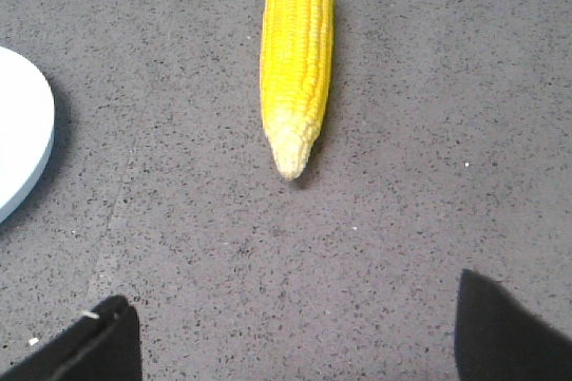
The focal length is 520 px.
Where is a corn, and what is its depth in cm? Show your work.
Location: (296, 61)
Edge pixels: (259, 65), (330, 70)
Span in the image = sqrt((330 - 259)^2 + (70 - 65)^2) = 71 px
True span ≈ 4.7 cm
Distance = focal length * true span / span in the image = 520 * 4.7 / 71 = 34.4 cm
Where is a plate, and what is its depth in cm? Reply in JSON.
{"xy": [4, 96], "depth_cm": 36.8}
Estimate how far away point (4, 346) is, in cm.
27.6
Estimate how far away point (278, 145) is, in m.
0.31
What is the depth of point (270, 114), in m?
0.32
